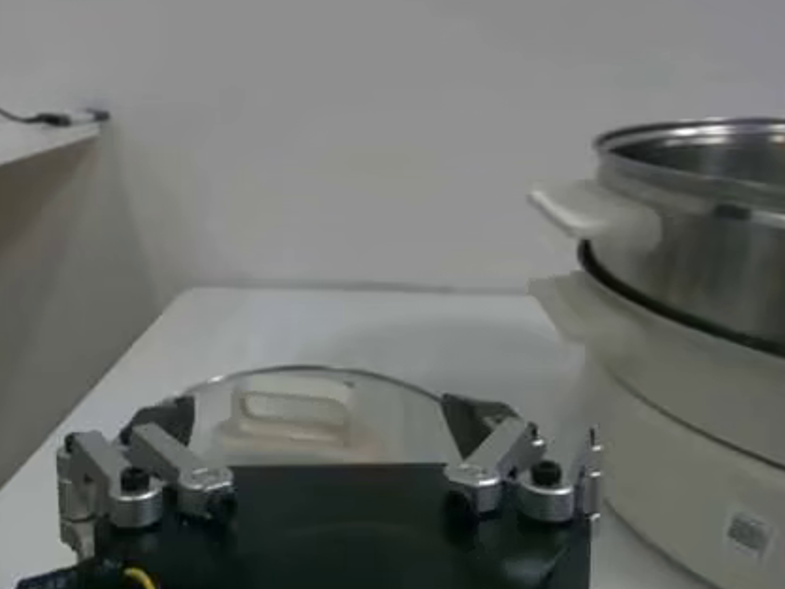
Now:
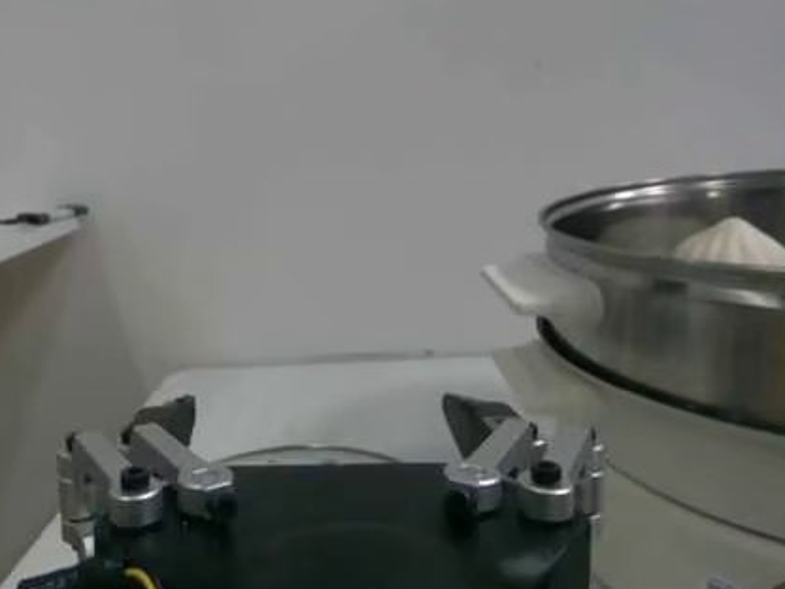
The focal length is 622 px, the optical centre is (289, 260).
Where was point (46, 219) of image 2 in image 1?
[66, 121]
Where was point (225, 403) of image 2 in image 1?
[236, 324]
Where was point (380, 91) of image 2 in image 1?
[423, 9]
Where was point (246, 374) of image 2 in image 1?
[260, 294]
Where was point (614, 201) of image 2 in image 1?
[673, 137]
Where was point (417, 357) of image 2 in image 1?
[434, 290]
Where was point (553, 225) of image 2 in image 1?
[610, 150]
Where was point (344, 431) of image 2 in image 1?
[358, 354]
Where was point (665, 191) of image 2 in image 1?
[728, 131]
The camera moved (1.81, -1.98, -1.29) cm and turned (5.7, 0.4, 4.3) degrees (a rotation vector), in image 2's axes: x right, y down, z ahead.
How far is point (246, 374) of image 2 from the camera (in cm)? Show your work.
Same point in image 1: (260, 294)
Lens distortion: small
With the camera's turn undone = (260, 294) rotated by (-5.7, -0.4, -4.3) degrees = (260, 359)
Shift in y = 359 − 374 = -15 px
Pixels from centre = 359 − 260 = 99 px
Depth = (focal length × move down − pixels from centre × move ahead) / shift = (622 × (-1.98) − 99 × (-1.29)) / (-15) = (-1231.56 − (-127.71)) / (-15) = -1103.85 / (-15) = 73.6 cm
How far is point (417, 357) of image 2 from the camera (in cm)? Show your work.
Same point in image 1: (434, 290)
Lens distortion: small
With the camera's turn undone = (434, 290) rotated by (-5.7, -0.4, -4.3) degrees = (435, 341)
Shift in x = 435 − 417 = 18 px
Pixels from centre = 435 − 289 = 146 px
Depth = (focal length × move right − pixels from centre × move ahead) / shift = (622 × 1.81 − 146 × (-1.29)) / 18 = (1125.82 − (-188.34)) / 18 = 1314.16 / 18 = 73.0 cm
